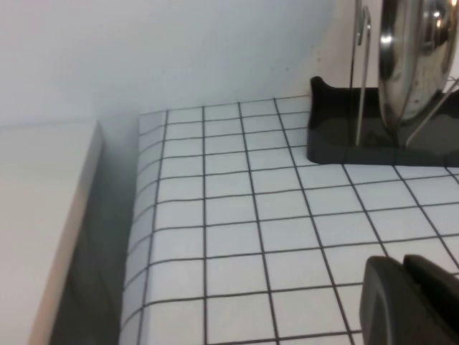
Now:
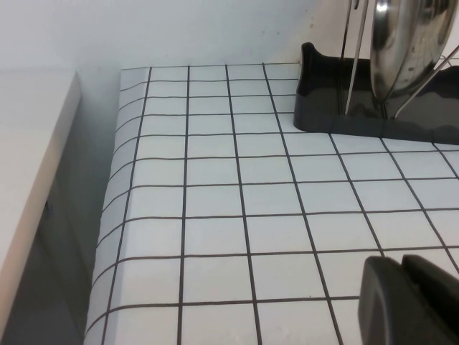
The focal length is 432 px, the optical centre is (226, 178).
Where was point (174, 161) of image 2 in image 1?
[193, 202]
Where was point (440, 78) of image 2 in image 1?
[451, 101]
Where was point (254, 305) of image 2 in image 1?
[277, 343]
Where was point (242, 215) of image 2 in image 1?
[261, 252]
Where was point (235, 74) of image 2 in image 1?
[248, 111]
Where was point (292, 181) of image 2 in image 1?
[308, 215]
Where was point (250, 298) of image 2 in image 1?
[273, 336]
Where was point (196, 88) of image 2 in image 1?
[211, 127]
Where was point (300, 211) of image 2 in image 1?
[317, 245]
